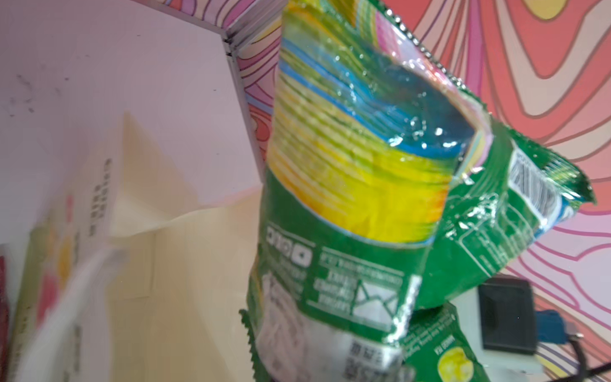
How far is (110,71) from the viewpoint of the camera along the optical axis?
1.343ft

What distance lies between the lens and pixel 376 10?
66mm

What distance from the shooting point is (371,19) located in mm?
65

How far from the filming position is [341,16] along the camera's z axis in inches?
2.47

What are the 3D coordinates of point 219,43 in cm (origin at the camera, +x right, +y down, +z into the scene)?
(-17.2, -28.2, 57.8)

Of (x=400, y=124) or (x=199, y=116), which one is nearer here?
(x=400, y=124)

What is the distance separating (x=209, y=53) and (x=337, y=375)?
59.7 cm

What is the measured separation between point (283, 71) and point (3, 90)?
40.5 cm

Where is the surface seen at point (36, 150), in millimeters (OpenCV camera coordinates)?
(-286, -42, 333)

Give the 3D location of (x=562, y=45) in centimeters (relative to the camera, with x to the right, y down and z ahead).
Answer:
(32.8, -17.2, 31.5)

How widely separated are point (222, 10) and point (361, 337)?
0.656 meters

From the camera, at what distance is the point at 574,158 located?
0.322 meters

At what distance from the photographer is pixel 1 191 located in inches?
12.08

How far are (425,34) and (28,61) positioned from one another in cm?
51.2

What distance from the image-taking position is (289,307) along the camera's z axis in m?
0.073

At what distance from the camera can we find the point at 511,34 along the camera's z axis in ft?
1.136

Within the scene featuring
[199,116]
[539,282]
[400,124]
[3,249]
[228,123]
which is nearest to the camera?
[400,124]

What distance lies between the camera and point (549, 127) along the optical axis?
33.3cm

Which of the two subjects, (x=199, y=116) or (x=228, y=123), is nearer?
(x=199, y=116)

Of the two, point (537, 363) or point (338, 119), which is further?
point (537, 363)

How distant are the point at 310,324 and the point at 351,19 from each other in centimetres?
6.8

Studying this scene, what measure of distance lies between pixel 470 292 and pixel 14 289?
389 mm

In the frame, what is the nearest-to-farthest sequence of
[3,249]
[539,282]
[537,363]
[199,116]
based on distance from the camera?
[537,363]
[3,249]
[539,282]
[199,116]
